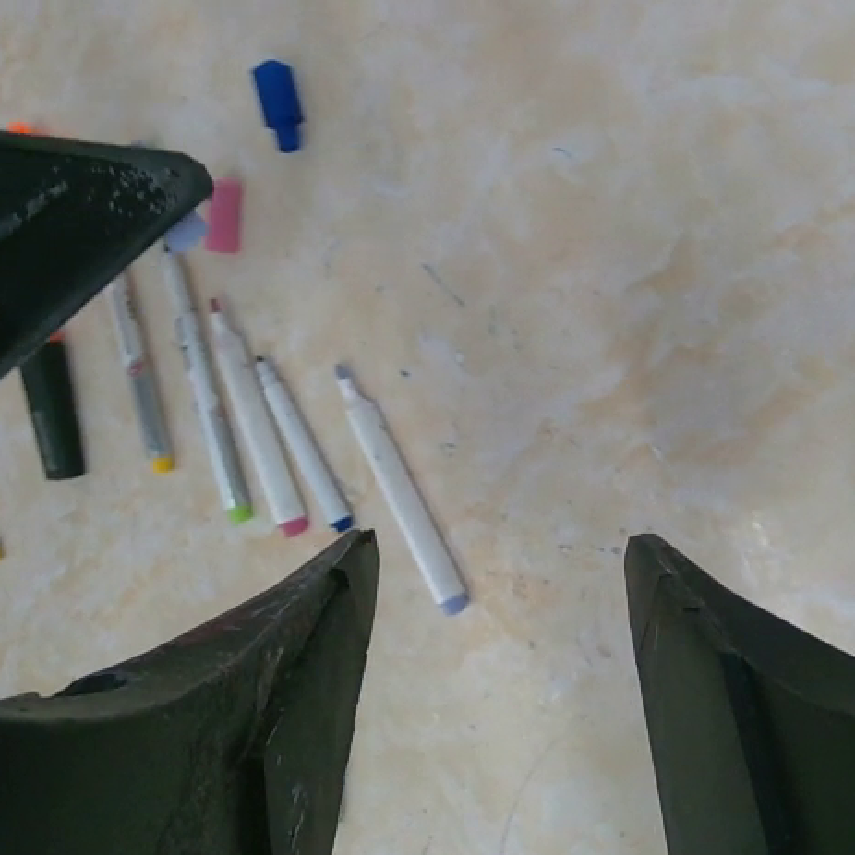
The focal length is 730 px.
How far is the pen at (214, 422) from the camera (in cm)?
33.8
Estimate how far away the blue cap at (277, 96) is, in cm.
27.2
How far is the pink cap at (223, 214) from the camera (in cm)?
31.4
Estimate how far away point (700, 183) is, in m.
0.232
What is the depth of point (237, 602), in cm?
35.5
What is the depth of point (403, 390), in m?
0.293
